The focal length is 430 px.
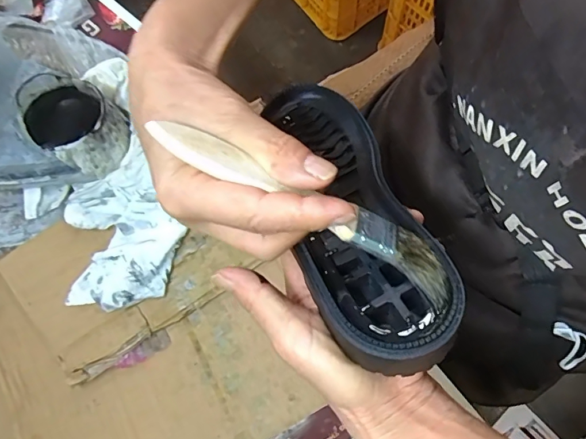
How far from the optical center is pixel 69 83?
0.38 meters

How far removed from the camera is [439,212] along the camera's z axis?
1.073 ft

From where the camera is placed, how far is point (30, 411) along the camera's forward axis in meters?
0.36

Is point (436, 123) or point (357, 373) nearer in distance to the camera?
point (357, 373)

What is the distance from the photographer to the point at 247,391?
0.35 meters

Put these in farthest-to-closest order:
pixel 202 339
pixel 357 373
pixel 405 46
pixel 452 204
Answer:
pixel 405 46 > pixel 202 339 > pixel 452 204 > pixel 357 373

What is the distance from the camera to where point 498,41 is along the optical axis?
19.8 cm

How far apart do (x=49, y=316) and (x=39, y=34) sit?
257 mm

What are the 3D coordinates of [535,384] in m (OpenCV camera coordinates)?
(0.230, 0.157, 0.394)

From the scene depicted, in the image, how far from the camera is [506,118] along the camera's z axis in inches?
8.24

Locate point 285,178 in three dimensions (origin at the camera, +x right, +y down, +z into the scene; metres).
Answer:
(-0.003, -0.018, 0.196)

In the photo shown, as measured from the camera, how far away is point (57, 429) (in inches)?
13.86

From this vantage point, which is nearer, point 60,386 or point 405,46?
point 60,386

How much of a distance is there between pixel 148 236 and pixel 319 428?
0.21 meters

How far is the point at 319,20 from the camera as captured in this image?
132.3 cm

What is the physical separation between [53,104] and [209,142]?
263 millimetres

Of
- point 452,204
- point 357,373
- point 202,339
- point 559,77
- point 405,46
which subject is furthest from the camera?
point 405,46

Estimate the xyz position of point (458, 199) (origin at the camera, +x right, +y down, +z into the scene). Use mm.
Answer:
(128, -16, 327)

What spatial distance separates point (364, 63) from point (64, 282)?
0.48m

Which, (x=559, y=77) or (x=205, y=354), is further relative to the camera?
(x=205, y=354)

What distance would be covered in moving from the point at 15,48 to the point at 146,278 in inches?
10.16

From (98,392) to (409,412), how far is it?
25.5 centimetres

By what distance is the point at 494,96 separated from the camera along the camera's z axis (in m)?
0.21
